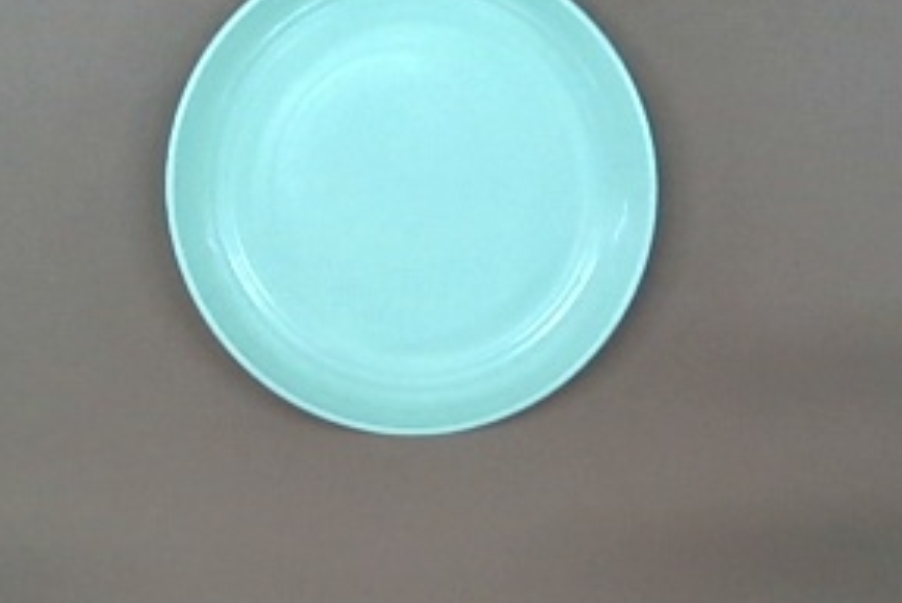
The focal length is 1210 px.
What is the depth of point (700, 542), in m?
0.554
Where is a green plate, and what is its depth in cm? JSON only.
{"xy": [413, 185], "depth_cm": 50.9}
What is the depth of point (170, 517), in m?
0.548
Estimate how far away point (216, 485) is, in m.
0.544
